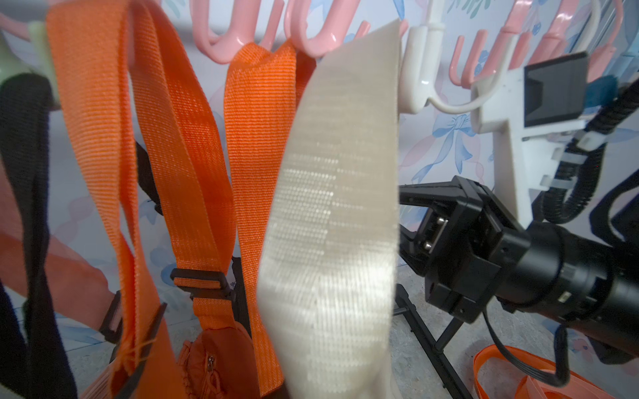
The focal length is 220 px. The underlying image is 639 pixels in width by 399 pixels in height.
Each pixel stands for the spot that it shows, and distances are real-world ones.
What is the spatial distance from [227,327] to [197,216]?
5.89 inches

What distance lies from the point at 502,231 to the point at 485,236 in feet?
0.044

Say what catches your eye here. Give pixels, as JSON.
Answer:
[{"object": "beige strap", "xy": [332, 206]}]

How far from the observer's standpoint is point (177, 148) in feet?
0.424

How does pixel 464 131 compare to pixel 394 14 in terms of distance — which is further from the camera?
pixel 464 131

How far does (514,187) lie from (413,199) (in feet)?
0.185

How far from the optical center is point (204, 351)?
9.69 inches

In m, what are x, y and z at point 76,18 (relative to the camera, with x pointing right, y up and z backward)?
(-0.089, 0.065, -0.083)

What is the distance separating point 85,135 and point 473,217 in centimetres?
20.1

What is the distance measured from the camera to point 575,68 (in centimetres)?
10.9

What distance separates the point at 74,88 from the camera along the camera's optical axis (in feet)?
0.280

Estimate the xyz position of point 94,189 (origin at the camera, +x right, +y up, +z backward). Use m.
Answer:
(-0.085, 0.005, -0.086)

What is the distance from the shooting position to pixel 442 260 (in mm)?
158

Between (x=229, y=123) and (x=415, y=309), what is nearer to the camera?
(x=229, y=123)

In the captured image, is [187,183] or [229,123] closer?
[229,123]

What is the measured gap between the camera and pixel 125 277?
0.081 metres

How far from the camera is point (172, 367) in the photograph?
7.2cm

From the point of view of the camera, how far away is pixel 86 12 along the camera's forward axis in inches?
3.26
